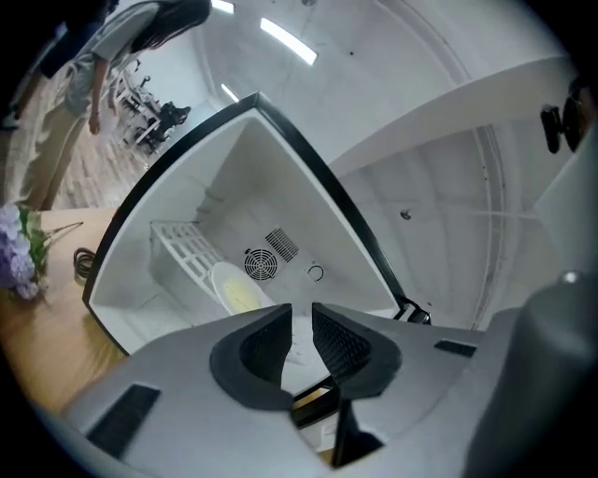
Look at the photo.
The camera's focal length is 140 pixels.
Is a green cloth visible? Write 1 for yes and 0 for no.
0
Find the distance between the round fan grille and the camera. A rough figure will do. If something is missing from the image, reply "can't see it".
Approximately 34cm.
Could you estimate how far pixel [182, 327] is from the camera? A rough figure will do.
Pixel [182, 327] sits about 24cm away.
